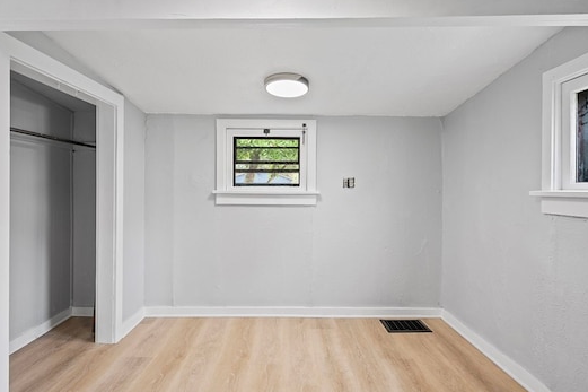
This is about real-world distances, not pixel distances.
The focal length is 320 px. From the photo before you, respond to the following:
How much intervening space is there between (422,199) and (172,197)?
2.42m

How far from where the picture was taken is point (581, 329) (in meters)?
1.66

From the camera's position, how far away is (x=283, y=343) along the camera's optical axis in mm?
2542

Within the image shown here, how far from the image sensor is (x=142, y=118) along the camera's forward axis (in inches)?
117

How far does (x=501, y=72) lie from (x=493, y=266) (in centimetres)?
136

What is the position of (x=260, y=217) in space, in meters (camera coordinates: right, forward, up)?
(-0.33, 3.11, -0.20)

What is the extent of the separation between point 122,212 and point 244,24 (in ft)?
6.32

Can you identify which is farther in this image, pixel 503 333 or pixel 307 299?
pixel 307 299

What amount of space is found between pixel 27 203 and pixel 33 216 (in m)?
0.12

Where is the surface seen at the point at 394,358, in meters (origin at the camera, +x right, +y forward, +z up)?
(0.72, 2.36, -1.16)

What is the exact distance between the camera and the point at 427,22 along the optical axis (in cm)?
132

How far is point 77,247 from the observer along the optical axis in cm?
303

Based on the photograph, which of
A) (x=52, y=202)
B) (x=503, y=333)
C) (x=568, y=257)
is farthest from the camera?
(x=52, y=202)

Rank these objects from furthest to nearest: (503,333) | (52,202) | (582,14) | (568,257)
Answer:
(52,202) > (503,333) > (568,257) > (582,14)

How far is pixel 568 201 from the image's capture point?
1713mm

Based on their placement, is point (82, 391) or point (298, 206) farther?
point (298, 206)

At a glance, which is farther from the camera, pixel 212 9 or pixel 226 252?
pixel 226 252

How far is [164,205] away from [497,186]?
279 cm

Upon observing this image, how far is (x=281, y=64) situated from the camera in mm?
2168

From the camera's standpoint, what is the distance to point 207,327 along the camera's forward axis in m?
2.85

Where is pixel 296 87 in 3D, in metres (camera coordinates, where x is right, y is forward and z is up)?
(0.01, 2.34, 0.79)

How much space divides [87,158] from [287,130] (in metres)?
1.92

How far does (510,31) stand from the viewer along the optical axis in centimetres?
180
